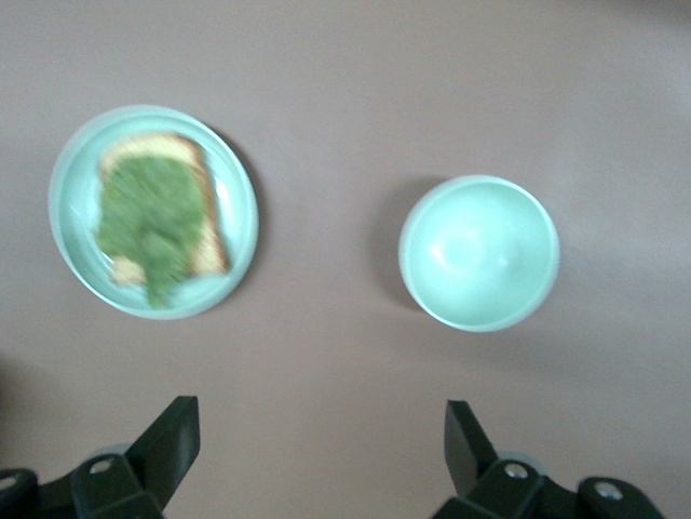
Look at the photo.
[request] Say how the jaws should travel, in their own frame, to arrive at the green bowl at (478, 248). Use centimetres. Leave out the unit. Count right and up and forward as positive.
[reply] (13.5, 5.7, 24.4)
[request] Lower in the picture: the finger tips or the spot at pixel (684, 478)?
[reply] the spot at pixel (684, 478)
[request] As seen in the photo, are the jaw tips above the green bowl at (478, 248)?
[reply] no
